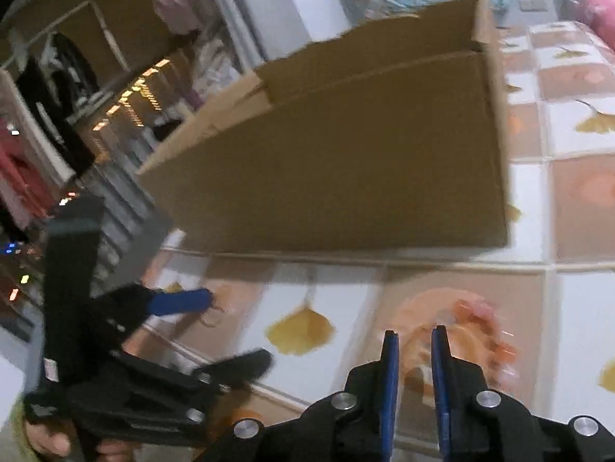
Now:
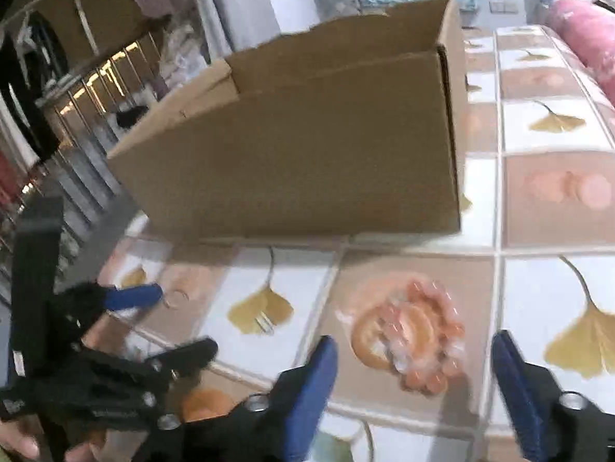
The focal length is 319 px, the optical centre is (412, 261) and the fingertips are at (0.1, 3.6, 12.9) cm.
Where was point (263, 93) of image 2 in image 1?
[298, 102]
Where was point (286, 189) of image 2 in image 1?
[322, 203]
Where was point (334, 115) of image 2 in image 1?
[366, 121]
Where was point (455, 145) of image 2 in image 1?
[498, 150]
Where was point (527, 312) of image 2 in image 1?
[582, 333]
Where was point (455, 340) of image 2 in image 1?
[506, 364]
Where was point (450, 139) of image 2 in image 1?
[493, 144]
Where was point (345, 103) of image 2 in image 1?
[377, 107]
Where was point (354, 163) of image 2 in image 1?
[391, 173]
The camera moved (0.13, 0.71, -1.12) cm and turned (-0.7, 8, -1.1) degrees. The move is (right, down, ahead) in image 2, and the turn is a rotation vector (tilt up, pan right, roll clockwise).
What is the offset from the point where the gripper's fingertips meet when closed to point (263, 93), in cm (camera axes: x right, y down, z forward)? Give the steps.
Same point in image 1: (298, 102)
Lens distortion: too large to triangulate
Estimated depth ~ 13.0 cm
Right of the camera ~ -7.4 cm
Down from the camera ~ -8.3 cm
Offset = (right, down, depth) - fingertips = (-7.4, -8.3, 13.0) - (0.1, 3.6, 12.9) = (-7.5, -11.9, 0.1) cm
Would closing now pinch that exact spot? no
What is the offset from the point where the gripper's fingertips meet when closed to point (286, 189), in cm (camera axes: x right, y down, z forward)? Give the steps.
Same point in image 1: (322, 203)
Lens distortion: too large to triangulate
Estimated depth ~ 19.0 cm
Right of the camera ~ -8.0 cm
Down from the camera ~ -4.6 cm
Offset = (right, down, depth) - fingertips = (-8.0, -4.6, 19.0) - (0.1, 3.6, 12.9) = (-8.1, -8.2, 6.1) cm
Would closing now pinch that exact spot? no
